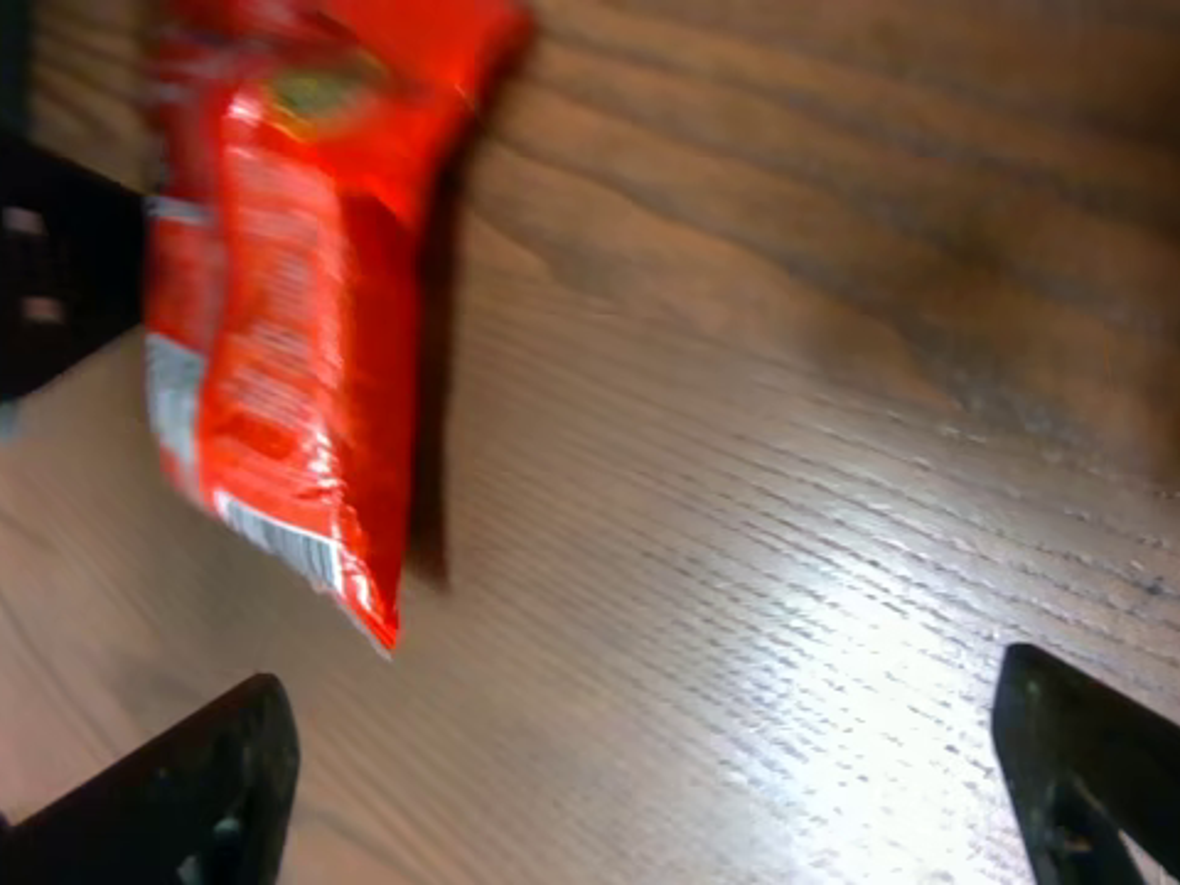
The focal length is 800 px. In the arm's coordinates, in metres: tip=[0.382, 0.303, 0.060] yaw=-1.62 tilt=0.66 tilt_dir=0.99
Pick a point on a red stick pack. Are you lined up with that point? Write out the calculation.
Red stick pack: at (313, 111)
Spot straight below the gripper: (828, 589)
Gap right in the picture ≈ -0.103 m
Gap up in the picture ≈ 0.095 m
Picture right, in the arm's axes = (cos(yaw), sin(yaw)) = (cos(-1.62), sin(-1.62)) = (-0.049, -0.999)
Picture up, in the arm's axes = (-sin(yaw), cos(yaw)) = (0.999, -0.049)
Move = gap right * picture right + gap up * picture up = -0.103 * (-0.049, -0.999) + 0.095 * (0.999, -0.049) = (0.100, 0.098) m
New position = tip + move = (0.382, 0.303) + (0.100, 0.098) = (0.482, 0.401) m
Distance to move = sqrt(0.100^2 + 0.098^2) = 0.140 m
Lined up (within 0.02 m)? 0.140 >= 0.02, so no
